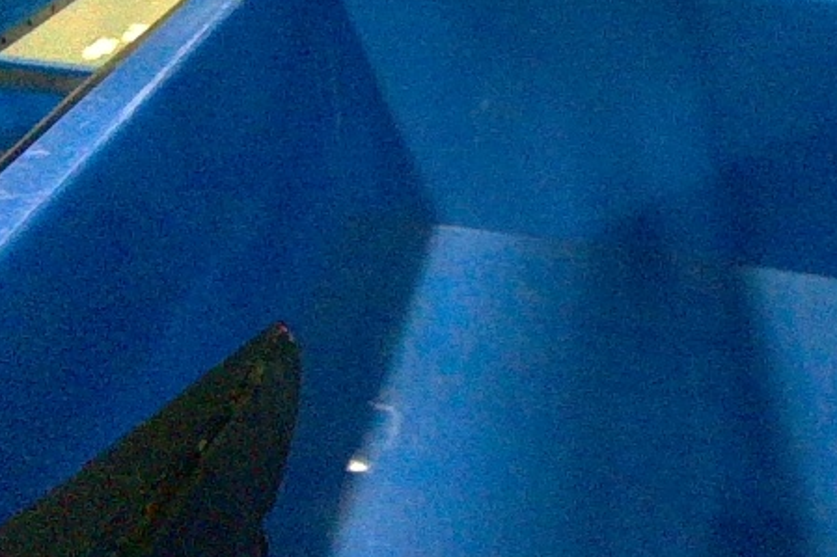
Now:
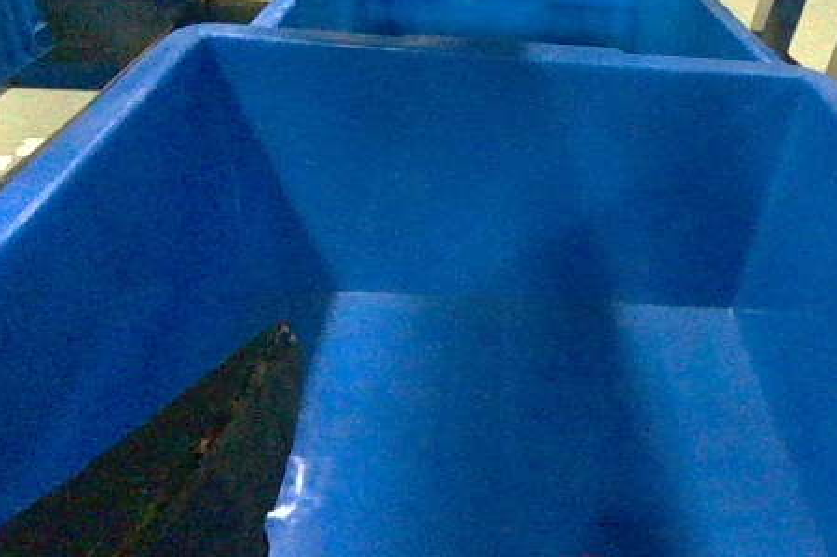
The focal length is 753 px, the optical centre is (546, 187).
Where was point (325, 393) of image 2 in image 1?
[419, 340]
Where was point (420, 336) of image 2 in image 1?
[524, 283]
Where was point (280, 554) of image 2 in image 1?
[369, 518]
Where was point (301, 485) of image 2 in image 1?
[394, 440]
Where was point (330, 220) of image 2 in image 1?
[434, 147]
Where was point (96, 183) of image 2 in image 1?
[178, 98]
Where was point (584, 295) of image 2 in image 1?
[708, 253]
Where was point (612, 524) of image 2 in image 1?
[734, 528]
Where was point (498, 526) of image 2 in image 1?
[605, 515]
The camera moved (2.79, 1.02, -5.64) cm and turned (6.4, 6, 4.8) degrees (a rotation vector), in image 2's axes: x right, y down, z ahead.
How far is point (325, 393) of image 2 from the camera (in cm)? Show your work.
Match in image 1: (419, 340)
Lens distortion: small
With the camera's turn undone = (419, 340) rotated by (-6.4, -6, -4.8) degrees = (349, 449)
Parallax in y = 449 - 393 = 56 px
Pixels from centre = 449 - 187 = 262 px
Depth = (focal length · move down - pixels from centre · move ahead) / parallax = (753 · 1.02 - 262 · (-5.64)) / 56 = (768.06 - (-1477.68)) / 56 = 2245.74 / 56 = 40.1 cm
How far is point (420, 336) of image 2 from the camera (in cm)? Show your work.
Match in image 1: (524, 283)
Lens distortion: small
With the camera's turn undone = (524, 283) rotated by (-6.4, -6, -4.8) degrees = (455, 376)
Parallax in y = 376 - 336 = 40 px
Pixels from centre = 376 - 187 = 189 px
Depth = (focal length · move down - pixels from centre · move ahead) / parallax = (753 · 1.02 - 189 · (-5.64)) / 40 = (768.06 - (-1065.96)) / 40 = 1834.02 / 40 = 45.9 cm
